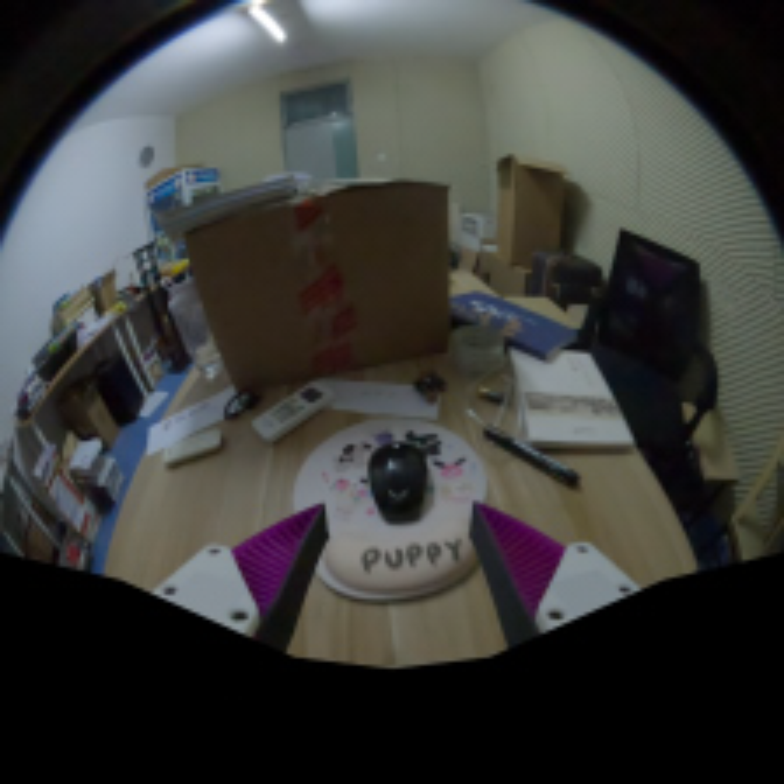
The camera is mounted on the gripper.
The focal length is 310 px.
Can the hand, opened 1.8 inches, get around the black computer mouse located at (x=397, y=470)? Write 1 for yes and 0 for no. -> 0
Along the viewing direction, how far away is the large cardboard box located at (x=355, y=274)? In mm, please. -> About 451 millimetres
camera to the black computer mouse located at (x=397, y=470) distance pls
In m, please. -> About 0.325 metres
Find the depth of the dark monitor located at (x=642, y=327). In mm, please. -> About 972 millimetres
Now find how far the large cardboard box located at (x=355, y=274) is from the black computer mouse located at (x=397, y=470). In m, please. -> About 0.303 metres
